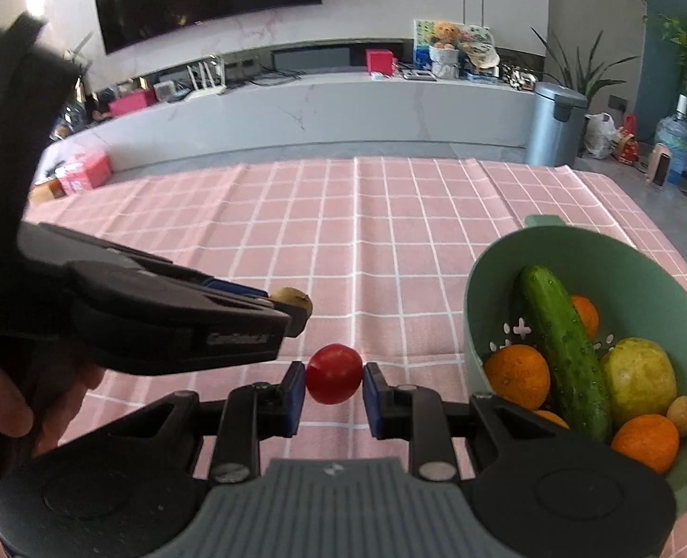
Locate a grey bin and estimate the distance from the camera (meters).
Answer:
(555, 123), 1.116 meters

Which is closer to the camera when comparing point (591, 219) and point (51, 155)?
point (591, 219)

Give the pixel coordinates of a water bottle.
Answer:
[673,142]

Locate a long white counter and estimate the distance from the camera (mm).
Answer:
(322, 111), 1464 mm

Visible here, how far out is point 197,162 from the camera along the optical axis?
1553 millimetres

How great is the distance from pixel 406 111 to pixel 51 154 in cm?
207.2

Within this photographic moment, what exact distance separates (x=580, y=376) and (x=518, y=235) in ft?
0.323

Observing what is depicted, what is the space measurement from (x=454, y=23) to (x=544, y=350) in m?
1.762

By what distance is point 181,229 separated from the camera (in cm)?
38.0

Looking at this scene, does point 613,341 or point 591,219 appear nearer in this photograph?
point 613,341

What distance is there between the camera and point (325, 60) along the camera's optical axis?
5.044ft

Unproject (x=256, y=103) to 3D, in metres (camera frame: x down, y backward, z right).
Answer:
(-0.801, -1.431, -0.393)

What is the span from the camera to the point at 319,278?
1.003ft

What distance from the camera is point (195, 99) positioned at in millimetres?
1400

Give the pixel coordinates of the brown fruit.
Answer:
(291,297)

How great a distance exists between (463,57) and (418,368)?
171.4cm

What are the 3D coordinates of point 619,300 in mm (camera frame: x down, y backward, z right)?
(15, -210, 213)

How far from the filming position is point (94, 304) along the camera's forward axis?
74mm

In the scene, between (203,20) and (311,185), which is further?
(203,20)

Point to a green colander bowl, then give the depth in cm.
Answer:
(590, 257), 21.3 cm

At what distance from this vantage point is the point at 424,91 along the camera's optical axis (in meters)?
1.377

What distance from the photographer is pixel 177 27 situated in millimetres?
1257

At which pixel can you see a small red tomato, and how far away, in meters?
(334, 379), 0.126 meters
